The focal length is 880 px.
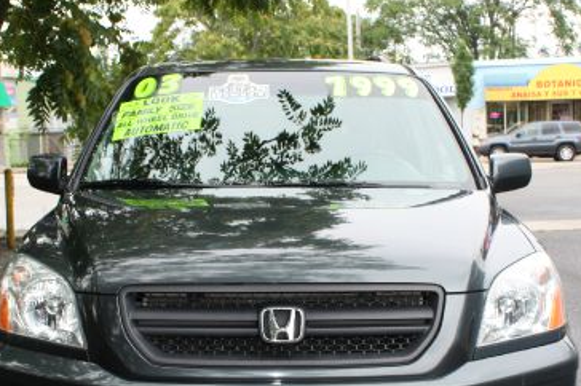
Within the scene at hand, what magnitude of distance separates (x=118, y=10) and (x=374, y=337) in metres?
8.61

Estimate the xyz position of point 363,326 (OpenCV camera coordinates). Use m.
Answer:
(0.21, 0.39, 2.54)

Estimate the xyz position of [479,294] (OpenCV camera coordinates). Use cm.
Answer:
(57, 30, 263)

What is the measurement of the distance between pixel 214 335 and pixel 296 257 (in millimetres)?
337

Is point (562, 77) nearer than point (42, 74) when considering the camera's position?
No

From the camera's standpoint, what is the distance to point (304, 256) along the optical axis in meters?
2.63

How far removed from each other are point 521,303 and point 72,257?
1.41m

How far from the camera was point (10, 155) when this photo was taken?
45228 mm

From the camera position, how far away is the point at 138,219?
9.82 ft

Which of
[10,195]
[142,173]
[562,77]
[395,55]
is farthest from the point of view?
[395,55]

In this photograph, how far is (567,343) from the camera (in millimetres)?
2753

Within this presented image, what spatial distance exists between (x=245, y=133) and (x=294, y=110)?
0.88 ft

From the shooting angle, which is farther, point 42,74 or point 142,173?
point 42,74

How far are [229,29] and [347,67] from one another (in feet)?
107

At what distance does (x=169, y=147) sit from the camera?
147 inches

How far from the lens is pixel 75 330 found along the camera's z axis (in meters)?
2.59

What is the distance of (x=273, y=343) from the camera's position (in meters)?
2.50

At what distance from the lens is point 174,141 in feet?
12.4

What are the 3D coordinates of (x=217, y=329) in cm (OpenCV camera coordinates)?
(-21, 40, 253)

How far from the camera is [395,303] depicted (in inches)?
102

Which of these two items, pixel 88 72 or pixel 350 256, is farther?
pixel 88 72

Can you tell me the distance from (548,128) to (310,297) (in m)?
35.6

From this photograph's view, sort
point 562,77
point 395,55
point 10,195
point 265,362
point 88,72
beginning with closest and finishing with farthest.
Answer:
point 265,362
point 88,72
point 10,195
point 562,77
point 395,55
